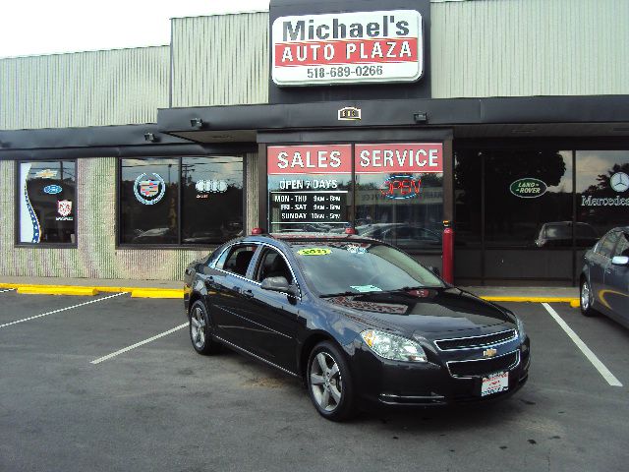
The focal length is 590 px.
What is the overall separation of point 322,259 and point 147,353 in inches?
111

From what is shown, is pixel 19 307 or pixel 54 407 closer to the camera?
pixel 54 407

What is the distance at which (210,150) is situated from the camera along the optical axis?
45.1ft

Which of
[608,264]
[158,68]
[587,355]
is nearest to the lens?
[587,355]

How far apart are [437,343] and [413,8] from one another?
28.7 feet

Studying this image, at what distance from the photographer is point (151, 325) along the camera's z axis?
356 inches

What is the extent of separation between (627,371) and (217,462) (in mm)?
4549

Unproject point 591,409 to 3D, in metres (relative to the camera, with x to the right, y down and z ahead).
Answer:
(2.36, 1.48, 5.05)

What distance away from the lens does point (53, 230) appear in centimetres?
1495

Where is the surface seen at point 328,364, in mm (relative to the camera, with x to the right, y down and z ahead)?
(117, 1049, 4848)

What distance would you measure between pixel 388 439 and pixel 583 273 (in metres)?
6.40

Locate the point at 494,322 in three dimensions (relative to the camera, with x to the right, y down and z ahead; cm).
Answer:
(148, 71, 486)

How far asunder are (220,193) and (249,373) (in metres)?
8.09

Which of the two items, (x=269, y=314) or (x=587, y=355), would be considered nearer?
(x=269, y=314)

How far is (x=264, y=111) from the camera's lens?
11.6 m

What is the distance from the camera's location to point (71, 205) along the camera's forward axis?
14789 mm

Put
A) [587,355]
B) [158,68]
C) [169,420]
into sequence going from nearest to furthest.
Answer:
1. [169,420]
2. [587,355]
3. [158,68]

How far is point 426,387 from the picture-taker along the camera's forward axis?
4336 millimetres

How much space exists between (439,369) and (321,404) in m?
1.08

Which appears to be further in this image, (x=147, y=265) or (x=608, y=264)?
(x=147, y=265)

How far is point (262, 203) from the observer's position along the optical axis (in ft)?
39.0

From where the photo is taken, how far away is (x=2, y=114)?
1503 centimetres

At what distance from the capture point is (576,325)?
8664 millimetres
